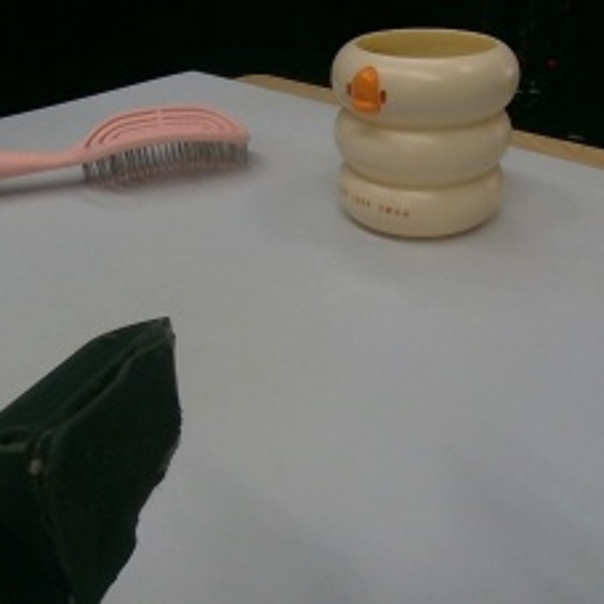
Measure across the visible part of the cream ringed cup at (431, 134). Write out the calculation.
Physical size: about 9.5 cm
Edges: (336, 134), (509, 134)
Apparent size = 509 - 336 = 173 px
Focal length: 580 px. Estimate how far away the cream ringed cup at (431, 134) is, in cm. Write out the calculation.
Distance from the camera = focal length * physical size / apparent size = 580 * 9.5 / 173 = 31.8 cm
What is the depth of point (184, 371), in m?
0.247
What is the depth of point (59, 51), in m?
1.014
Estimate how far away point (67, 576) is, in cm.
6.2
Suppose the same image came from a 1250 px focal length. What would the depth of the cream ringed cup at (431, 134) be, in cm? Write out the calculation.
Distance from the camera = focal length * physical size / apparent size = 1250 * 9.5 / 173 = 68.6 cm
